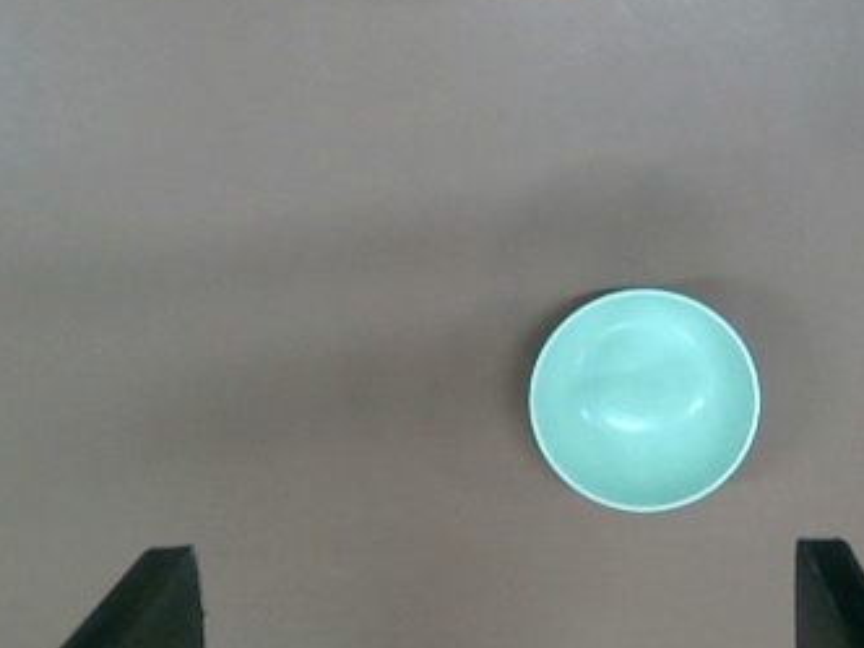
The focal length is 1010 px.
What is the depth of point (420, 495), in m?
0.655
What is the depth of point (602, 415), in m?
0.633
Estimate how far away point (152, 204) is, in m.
0.638
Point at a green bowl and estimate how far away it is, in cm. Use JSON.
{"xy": [644, 383], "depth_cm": 63.2}
